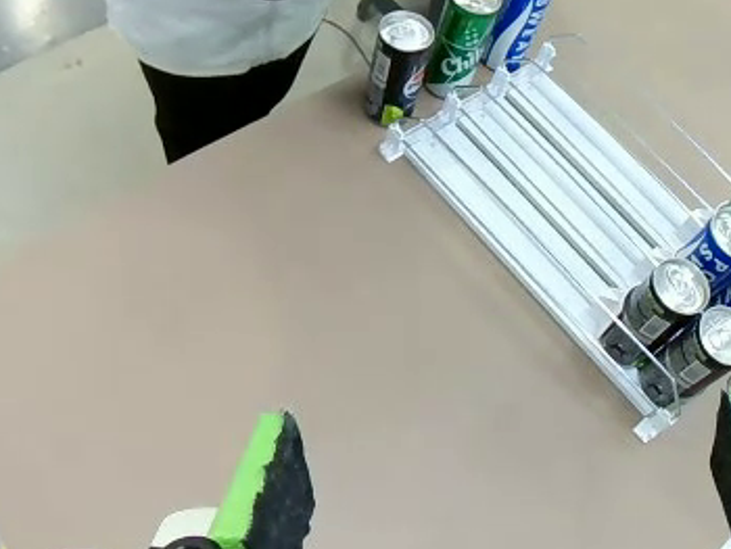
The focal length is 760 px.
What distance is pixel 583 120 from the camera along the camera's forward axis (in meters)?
0.790

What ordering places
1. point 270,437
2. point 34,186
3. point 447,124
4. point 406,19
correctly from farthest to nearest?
point 34,186, point 447,124, point 406,19, point 270,437

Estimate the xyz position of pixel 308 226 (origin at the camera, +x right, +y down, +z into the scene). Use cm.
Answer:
(-5.2, -4.3, 68.5)

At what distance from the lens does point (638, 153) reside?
2.587 feet

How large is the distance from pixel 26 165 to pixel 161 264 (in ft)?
4.056

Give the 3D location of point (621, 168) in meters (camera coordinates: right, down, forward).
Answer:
(0.271, -0.112, 0.767)

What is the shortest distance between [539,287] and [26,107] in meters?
1.538

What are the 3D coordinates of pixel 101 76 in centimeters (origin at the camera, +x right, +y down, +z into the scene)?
(-69.2, -49.6, 183.4)

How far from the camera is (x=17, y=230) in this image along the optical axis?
1.604 meters

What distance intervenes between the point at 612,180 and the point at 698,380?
260mm

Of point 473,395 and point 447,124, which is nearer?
point 473,395

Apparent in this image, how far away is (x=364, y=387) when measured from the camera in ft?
2.054

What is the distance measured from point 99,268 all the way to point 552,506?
436 millimetres

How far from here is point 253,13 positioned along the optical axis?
92.0 cm

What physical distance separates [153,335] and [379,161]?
10.76 inches

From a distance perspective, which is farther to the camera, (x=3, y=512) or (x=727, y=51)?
(x=727, y=51)

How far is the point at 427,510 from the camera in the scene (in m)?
0.587

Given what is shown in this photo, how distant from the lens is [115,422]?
0.583 meters

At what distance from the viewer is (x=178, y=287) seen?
0.643 m

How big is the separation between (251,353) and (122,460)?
14.0 cm

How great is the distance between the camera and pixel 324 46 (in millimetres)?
1972

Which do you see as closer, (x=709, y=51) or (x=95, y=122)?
(x=709, y=51)

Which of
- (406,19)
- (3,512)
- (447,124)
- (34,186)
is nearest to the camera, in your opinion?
(3,512)
